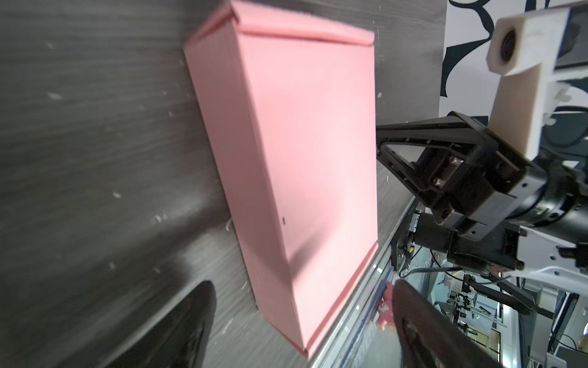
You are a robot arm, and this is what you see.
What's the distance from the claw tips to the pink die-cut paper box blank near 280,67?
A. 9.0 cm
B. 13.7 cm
A
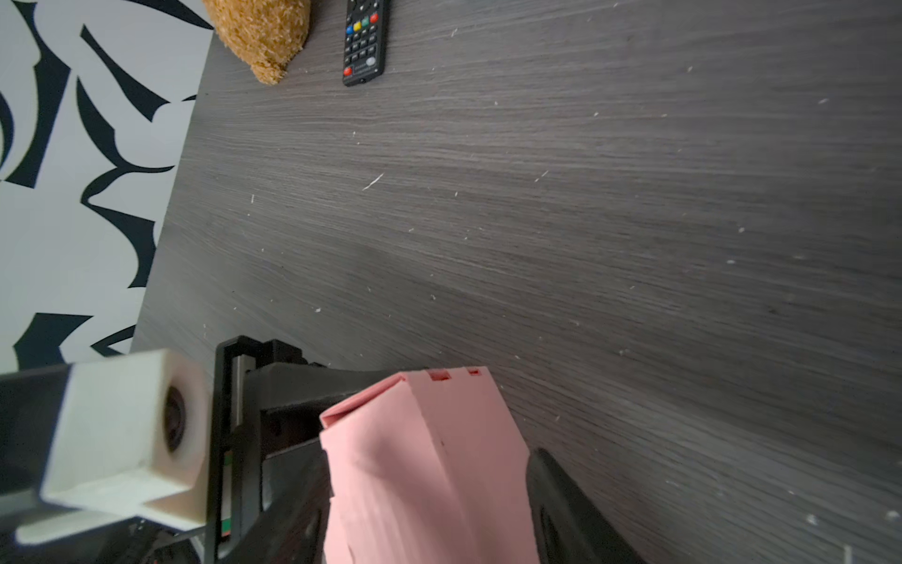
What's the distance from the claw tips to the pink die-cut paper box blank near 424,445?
0.9 cm.
